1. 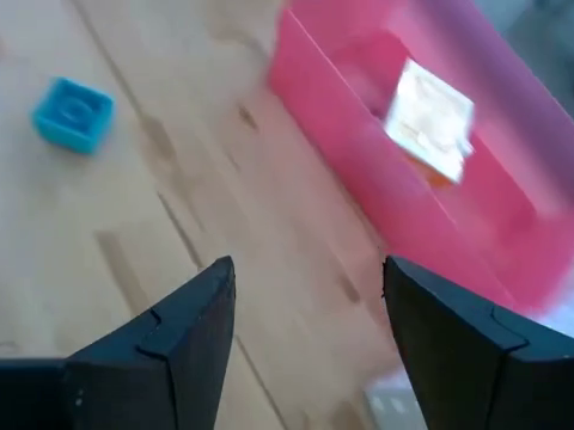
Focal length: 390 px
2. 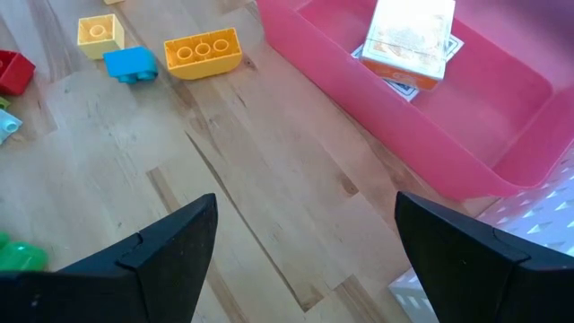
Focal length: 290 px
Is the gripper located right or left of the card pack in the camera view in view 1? Left
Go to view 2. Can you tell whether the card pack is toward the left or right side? Right
